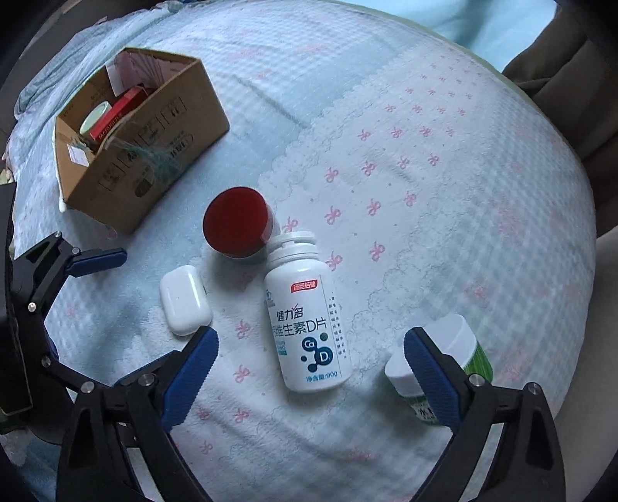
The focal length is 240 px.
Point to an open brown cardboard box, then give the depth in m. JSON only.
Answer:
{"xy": [155, 155], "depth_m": 0.165}

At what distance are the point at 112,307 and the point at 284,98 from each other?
0.298 m

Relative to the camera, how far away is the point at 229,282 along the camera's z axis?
0.622ft

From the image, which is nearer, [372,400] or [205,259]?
[372,400]

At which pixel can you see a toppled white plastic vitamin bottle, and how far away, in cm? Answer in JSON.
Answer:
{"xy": [305, 313], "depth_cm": 13.8}

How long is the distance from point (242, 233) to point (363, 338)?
0.119 metres

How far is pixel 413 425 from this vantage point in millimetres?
152

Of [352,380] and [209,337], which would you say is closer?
[209,337]

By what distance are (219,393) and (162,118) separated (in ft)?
0.778

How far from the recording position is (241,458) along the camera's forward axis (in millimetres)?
151

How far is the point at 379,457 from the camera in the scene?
0.147 m

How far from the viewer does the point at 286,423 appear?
0.160 m

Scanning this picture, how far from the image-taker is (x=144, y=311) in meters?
0.183

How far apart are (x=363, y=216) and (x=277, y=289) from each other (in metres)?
0.098

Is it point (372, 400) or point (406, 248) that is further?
point (406, 248)

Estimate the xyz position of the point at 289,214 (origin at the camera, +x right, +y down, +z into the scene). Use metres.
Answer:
(-0.016, -0.042, 0.197)

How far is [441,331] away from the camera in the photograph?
14.0 centimetres

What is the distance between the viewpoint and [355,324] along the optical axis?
0.177 meters

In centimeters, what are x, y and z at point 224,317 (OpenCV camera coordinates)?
(-6.9, 4.4, 18.3)
